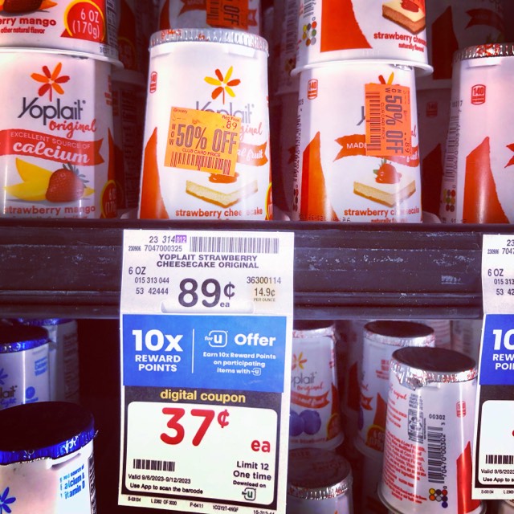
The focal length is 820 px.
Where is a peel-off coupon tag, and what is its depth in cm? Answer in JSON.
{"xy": [202, 140], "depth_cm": 41.2}
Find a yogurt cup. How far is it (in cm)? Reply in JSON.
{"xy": [206, 127], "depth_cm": 41.1}
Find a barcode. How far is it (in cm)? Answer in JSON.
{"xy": [234, 245], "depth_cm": 38.2}
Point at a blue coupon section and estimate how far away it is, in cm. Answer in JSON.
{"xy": [205, 351], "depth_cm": 39.1}
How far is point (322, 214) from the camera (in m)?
0.436
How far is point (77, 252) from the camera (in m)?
0.378
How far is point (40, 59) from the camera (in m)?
0.415
